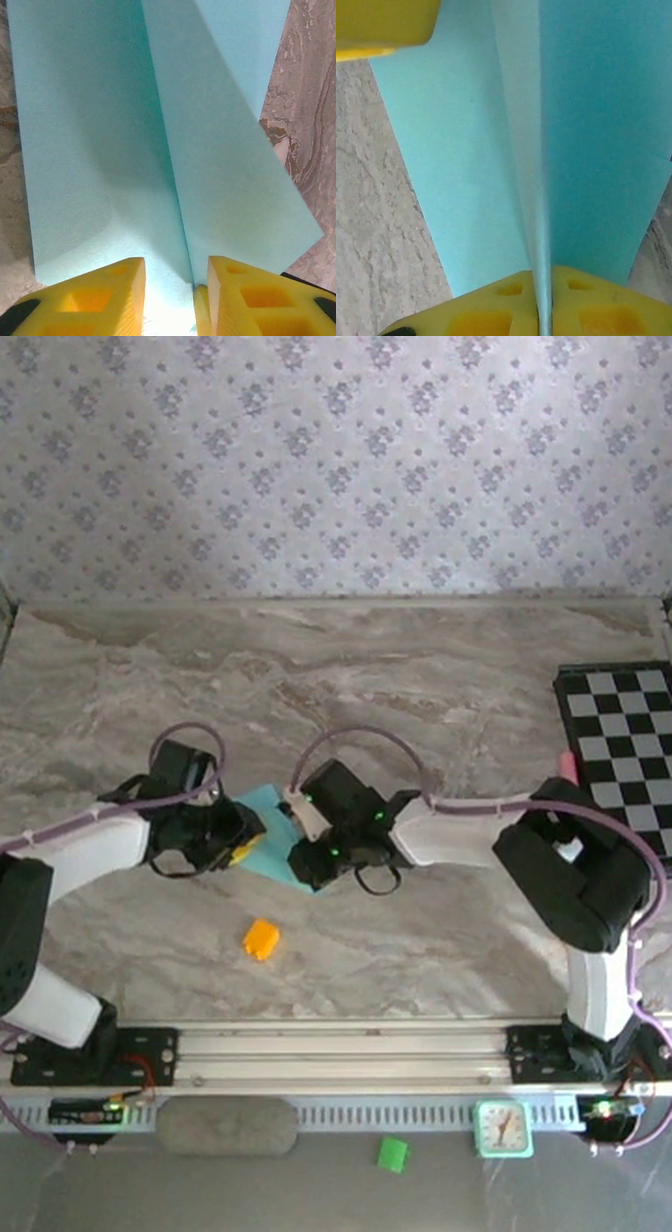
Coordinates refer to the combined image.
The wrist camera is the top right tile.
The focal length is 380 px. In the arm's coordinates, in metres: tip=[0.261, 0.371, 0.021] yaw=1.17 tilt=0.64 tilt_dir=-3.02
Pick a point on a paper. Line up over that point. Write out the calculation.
Paper: pixel (610, 54)
Going straight down, the gripper lands at: (551, 283)
Error right in the picture ≈ 0.018 m
Error up in the picture ≈ 0.057 m
Picture right, in the arm's axes = (cos(yaw), sin(yaw)) = (cos(1.17), sin(1.17)) = (0.390, 0.921)
Picture up, in the arm's axes = (-sin(yaw), cos(yaw)) = (-0.921, 0.390)
Move = error right · picture right + error up · picture up = 0.018 · (0.390, 0.921) + 0.057 · (-0.921, 0.390) = (-0.045, 0.039) m
New position = tip + move = (0.261, 0.371) + (-0.045, 0.039) = (0.216, 0.410) m
Length of the move = √((-0.045)² + 0.039²) = 0.060 m
Lined up to begin with (within 0.02 m)? 0.060 ≥ 0.02, so no
